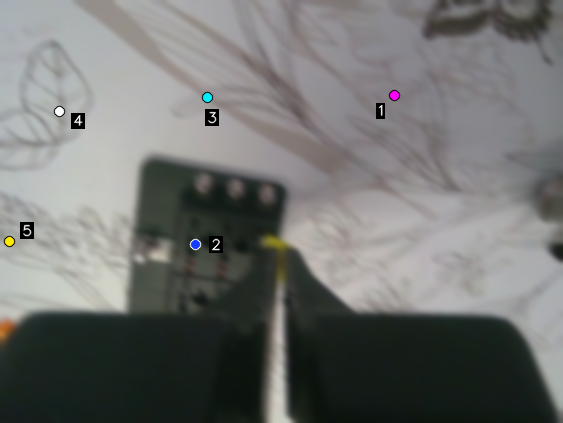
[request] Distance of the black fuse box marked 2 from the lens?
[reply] In this image, the depth of the black fuse box marked 2 is roughly 15.9 cm.
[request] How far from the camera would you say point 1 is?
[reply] The distance between the camera and point 1 comes out to 16.6 cm.
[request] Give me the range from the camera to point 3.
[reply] Judging by eye, point 3 is 16.0 cm from the camera.
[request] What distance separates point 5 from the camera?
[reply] From the lens, point 5 is about 17.1 cm away.
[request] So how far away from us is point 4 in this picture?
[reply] The image puts point 4 at a depth of 15.6 cm.
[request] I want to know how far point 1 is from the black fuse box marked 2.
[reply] Taking depth into account, point 1 and the black fuse box marked 2 are 11.8 cm apart.
